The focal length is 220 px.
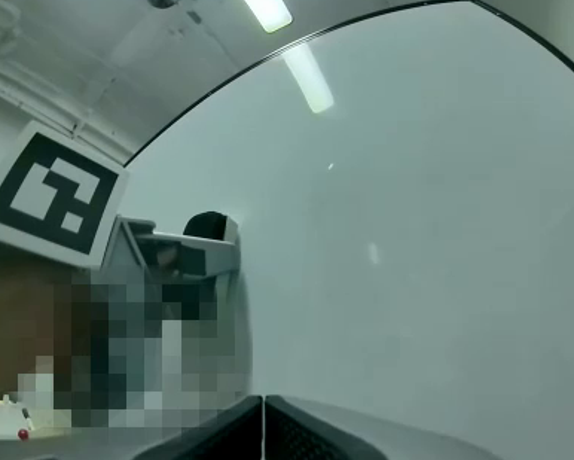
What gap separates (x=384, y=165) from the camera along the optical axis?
0.196 m

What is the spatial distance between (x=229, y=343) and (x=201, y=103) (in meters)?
0.458

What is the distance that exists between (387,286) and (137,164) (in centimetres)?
57.1

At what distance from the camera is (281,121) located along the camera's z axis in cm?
28.2

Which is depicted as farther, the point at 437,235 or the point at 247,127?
the point at 247,127

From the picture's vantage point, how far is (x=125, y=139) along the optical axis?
1448 mm

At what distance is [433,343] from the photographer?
123mm

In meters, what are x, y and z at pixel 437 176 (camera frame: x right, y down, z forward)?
(0.121, -0.047, 0.172)

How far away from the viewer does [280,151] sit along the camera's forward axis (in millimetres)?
259

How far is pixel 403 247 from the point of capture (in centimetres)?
16.0

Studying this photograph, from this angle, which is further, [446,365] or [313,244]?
[313,244]

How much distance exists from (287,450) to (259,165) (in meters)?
0.260

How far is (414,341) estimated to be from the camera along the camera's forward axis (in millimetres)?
129

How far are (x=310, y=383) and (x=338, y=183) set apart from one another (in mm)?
169

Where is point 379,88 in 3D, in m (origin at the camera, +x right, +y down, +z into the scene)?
(0.105, -0.161, 0.239)

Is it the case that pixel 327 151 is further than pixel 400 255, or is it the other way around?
pixel 327 151

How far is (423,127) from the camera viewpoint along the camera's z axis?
0.196 m

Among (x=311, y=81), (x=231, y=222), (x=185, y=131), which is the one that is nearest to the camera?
(x=231, y=222)

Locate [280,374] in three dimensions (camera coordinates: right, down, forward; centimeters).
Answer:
(-0.3, 11.2, 15.3)

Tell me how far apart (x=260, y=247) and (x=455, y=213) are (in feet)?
0.540

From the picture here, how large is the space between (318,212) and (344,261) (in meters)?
0.052

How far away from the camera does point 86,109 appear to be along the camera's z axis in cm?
120.0

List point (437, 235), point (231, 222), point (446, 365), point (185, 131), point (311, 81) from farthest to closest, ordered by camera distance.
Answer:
point (185, 131) > point (311, 81) > point (231, 222) > point (437, 235) > point (446, 365)
